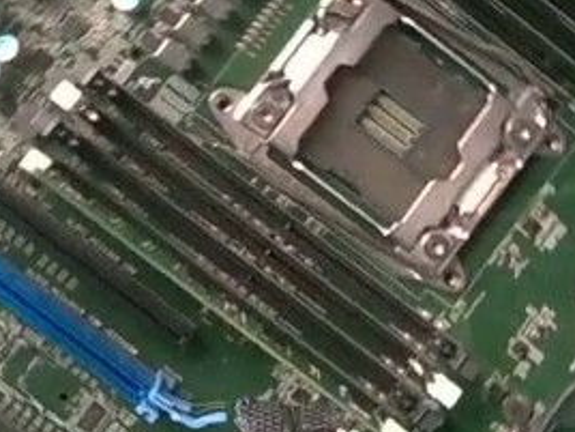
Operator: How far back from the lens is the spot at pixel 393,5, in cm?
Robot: 28 centimetres or so.
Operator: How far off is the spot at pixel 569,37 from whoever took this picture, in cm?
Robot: Looks like 28 centimetres.
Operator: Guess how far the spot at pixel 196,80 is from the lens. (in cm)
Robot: Close to 27 centimetres.
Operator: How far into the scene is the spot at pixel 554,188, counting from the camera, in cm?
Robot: It's about 29 centimetres away.
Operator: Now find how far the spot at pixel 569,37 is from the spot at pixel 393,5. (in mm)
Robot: Around 59 millimetres.
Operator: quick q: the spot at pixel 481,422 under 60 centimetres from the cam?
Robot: yes
